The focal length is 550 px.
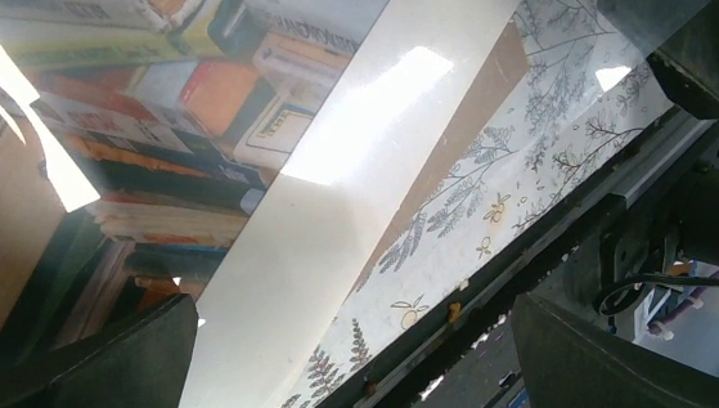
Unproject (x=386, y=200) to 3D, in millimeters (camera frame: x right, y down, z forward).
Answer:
(10, -1, 197)

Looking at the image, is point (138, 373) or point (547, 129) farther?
point (547, 129)

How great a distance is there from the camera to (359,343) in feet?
0.672

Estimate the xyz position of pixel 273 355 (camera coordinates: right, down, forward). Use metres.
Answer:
(-0.028, 0.049, 0.178)

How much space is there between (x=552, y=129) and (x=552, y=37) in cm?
4.2

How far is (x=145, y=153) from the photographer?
0.137 m

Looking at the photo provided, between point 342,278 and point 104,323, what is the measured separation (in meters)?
0.079

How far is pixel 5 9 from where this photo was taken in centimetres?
11.3

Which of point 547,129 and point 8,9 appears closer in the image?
point 8,9

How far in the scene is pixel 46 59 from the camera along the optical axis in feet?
0.392

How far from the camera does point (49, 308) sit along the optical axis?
0.425 feet

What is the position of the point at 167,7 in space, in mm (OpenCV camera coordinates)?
(-46, -47, 134)

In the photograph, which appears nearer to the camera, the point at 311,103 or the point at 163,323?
the point at 163,323

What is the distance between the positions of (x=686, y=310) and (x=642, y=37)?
0.337m

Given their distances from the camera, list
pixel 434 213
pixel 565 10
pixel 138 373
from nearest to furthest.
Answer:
pixel 138 373
pixel 434 213
pixel 565 10

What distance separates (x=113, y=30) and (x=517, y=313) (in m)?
0.120

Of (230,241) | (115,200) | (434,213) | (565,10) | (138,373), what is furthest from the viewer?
(565,10)

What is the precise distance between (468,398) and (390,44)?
171 millimetres

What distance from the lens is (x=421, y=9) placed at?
0.617 ft

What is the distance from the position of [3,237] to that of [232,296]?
0.203 feet

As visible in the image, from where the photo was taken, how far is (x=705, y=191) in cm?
34.7

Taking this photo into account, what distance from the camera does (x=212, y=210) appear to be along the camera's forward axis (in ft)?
0.502

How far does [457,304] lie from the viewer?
9.77 inches
